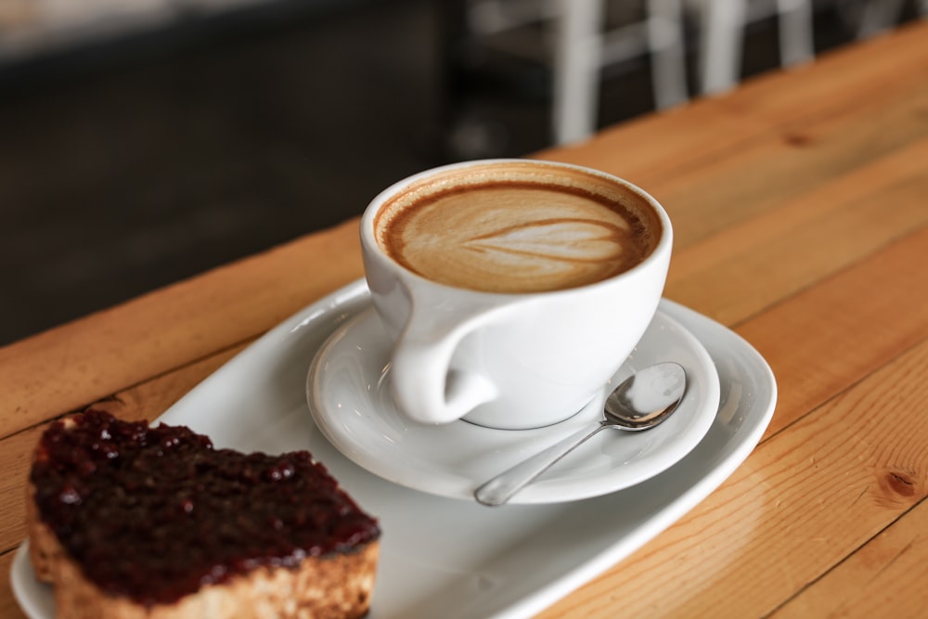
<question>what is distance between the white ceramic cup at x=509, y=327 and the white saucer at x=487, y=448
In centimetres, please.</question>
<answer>around 5.4 cm</answer>
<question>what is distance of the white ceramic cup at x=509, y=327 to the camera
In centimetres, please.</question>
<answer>around 47.2 cm</answer>
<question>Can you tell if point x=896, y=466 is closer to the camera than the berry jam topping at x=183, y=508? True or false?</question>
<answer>false</answer>
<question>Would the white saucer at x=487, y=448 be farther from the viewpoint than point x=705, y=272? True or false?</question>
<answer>false</answer>
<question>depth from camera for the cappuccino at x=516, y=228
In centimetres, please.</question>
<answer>around 54.2 cm</answer>
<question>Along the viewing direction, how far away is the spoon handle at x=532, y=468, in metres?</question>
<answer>around 0.480 m</answer>
